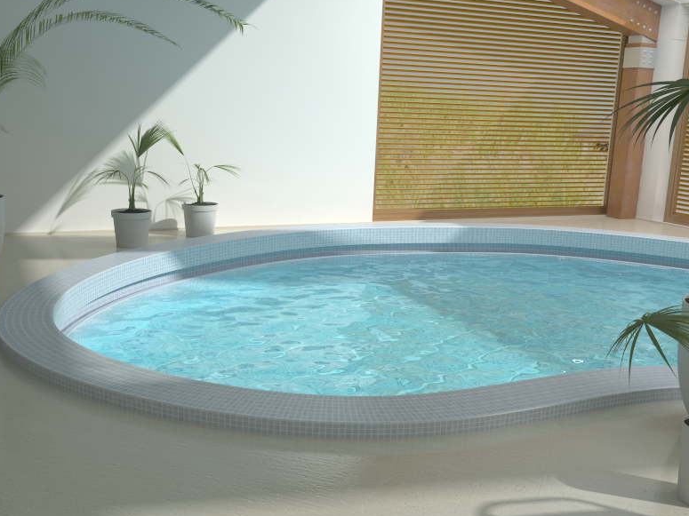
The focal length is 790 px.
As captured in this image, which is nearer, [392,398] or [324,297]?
[392,398]

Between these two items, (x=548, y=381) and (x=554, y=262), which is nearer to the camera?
(x=548, y=381)

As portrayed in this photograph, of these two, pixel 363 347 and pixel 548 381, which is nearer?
pixel 548 381

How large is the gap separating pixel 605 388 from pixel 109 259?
15.1 feet

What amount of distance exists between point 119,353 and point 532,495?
3.35 metres

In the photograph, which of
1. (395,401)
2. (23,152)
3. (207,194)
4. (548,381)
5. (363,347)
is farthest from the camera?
(207,194)

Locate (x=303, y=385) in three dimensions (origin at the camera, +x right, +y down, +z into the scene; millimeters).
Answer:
(-265, 824, 5083)

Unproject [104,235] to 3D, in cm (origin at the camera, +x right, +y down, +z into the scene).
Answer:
(-268, -25, 878)

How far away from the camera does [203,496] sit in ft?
10.0

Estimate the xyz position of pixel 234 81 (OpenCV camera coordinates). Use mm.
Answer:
(-1298, -2079, 9340)

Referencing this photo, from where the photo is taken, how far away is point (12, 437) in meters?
3.53

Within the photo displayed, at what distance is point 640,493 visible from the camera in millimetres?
3249

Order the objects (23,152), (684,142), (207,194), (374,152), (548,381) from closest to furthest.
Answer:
(548,381), (23,152), (207,194), (374,152), (684,142)

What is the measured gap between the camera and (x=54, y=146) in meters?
8.63

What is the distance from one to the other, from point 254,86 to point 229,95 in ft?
1.08

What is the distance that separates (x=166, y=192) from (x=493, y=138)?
9826mm

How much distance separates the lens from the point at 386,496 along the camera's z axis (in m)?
3.13

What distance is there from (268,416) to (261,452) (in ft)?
0.80

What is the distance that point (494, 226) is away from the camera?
10055 mm

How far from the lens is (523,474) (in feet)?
11.1

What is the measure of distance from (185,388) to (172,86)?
5.80 m

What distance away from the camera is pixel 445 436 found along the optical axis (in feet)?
12.3

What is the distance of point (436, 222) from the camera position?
10815 mm
